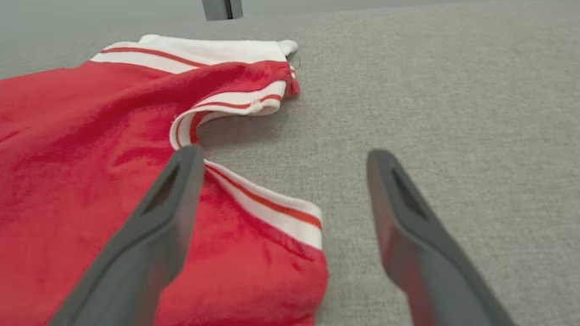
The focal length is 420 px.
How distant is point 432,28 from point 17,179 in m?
0.309

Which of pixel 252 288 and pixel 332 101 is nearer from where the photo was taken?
pixel 252 288

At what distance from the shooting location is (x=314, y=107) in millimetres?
257

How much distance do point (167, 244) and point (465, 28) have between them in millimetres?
326

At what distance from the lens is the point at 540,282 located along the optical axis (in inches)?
6.41

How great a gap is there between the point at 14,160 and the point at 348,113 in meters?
0.178

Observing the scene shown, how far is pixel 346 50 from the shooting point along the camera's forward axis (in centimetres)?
31.1

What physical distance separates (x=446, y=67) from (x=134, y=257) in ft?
0.857

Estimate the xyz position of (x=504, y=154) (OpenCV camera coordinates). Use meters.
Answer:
(0.111, -0.004, 0.215)

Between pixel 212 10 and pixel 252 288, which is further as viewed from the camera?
pixel 212 10

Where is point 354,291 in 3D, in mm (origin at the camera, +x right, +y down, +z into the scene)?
(25, 50, 166)

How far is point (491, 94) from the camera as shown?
0.837ft

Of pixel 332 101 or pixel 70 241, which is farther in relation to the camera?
pixel 332 101

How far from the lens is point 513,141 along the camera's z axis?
22.2cm

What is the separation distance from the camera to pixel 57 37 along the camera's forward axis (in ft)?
1.292

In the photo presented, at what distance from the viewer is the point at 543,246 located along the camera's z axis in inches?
6.86

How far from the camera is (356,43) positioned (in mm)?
321

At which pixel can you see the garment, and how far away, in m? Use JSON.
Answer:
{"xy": [2, 176], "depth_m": 0.199}
